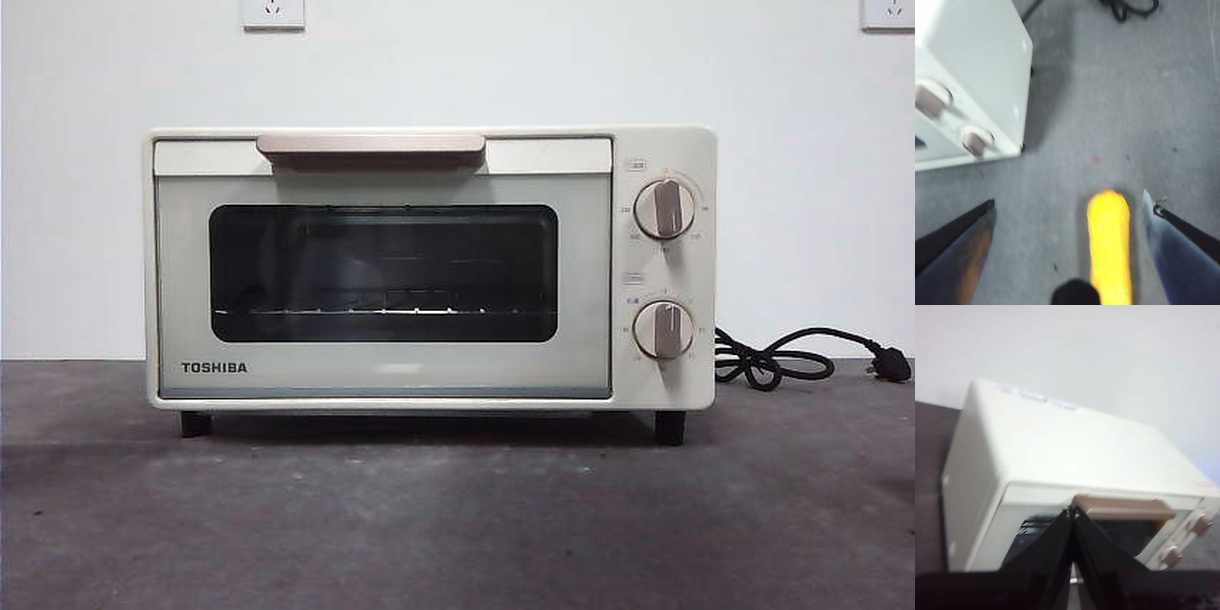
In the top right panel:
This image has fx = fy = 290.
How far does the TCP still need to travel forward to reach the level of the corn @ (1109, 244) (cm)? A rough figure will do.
12
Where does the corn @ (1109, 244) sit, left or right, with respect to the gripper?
right
